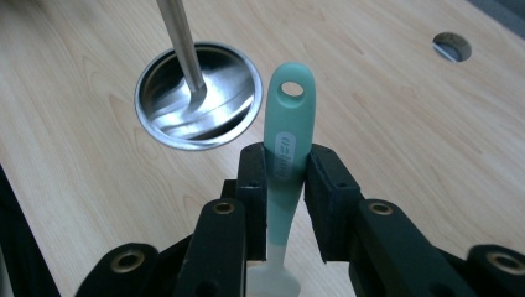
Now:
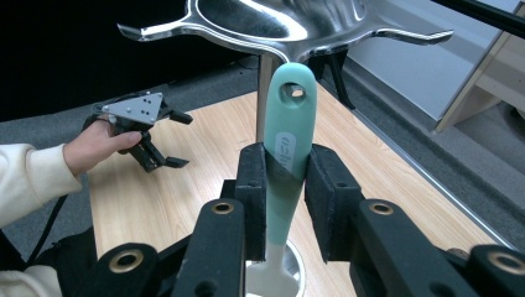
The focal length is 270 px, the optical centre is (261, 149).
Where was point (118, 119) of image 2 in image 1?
out of view
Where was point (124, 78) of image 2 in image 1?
out of view
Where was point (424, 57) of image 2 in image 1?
out of view
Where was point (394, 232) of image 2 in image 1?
on the gripper
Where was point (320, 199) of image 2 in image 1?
on the gripper
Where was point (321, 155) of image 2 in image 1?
on the gripper
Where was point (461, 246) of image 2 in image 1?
[451, 29]
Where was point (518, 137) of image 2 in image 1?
out of view
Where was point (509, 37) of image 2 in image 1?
out of view
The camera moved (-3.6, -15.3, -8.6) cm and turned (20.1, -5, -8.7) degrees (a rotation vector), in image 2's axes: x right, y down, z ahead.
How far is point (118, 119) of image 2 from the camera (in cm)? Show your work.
In image 1: out of view, so can't triangulate
Depth ≈ 41.1 cm
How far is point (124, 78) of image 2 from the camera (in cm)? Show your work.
In image 1: out of view, so can't triangulate
Depth ≈ 154.5 cm
